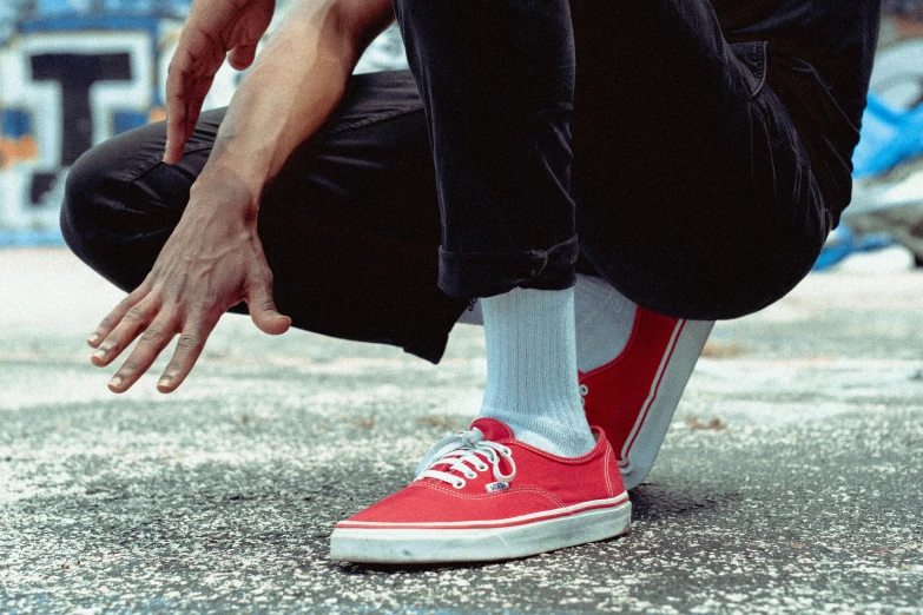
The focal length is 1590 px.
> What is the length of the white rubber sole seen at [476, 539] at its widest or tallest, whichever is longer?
0.27 m
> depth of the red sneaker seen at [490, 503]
1.43 m
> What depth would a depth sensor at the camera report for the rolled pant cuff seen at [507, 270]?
1.40 m
